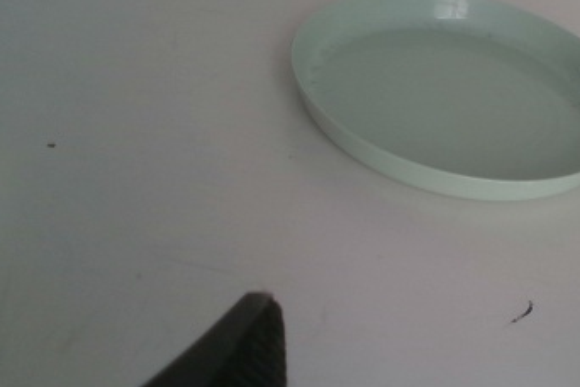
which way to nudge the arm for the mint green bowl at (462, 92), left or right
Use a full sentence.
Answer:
Aligning the TCP with the mint green bowl at (462, 92) requires a shift to the right.
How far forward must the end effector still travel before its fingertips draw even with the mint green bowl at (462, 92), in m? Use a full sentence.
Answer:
The along-axis distance from the fingertips to the mint green bowl at (462, 92) works out to 0.31 meters.
